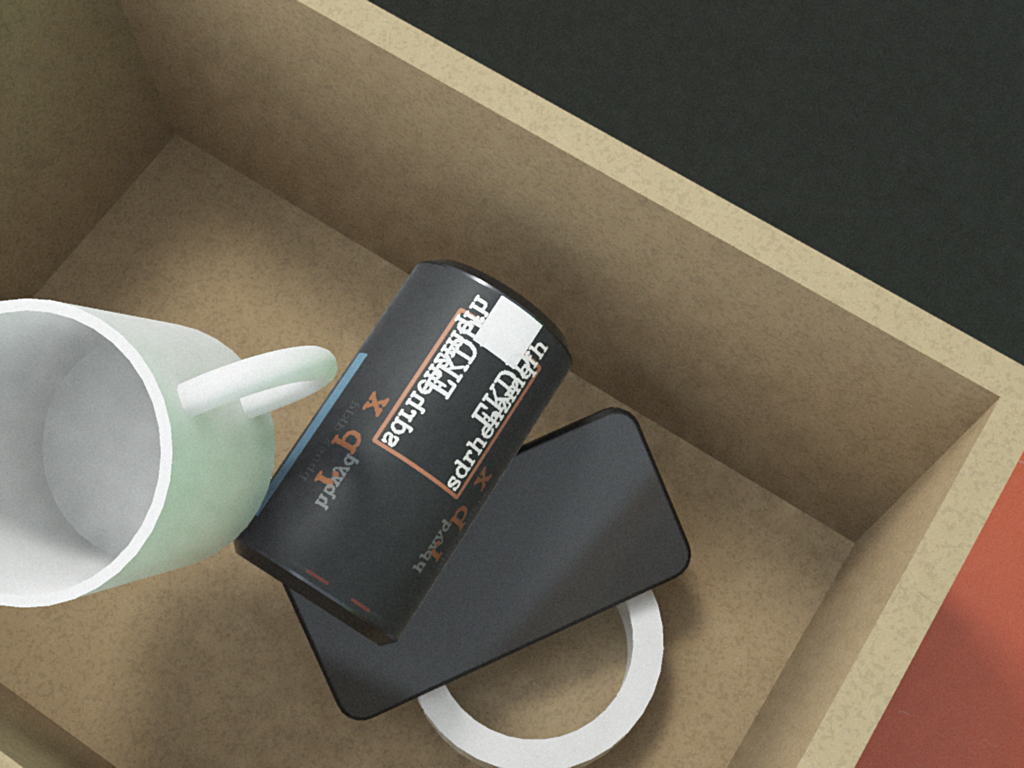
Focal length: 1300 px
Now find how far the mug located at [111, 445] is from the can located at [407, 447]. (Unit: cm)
roughly 9.9 centimetres
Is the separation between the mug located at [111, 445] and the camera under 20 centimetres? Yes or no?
no
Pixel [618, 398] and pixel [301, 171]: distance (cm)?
roughly 16.6 centimetres
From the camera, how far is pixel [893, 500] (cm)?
roughly 47.8 centimetres
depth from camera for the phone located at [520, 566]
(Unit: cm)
roughly 48.1 centimetres
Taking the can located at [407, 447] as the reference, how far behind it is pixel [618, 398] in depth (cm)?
roughly 13.5 centimetres
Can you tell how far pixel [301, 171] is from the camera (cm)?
roughly 55.0 centimetres
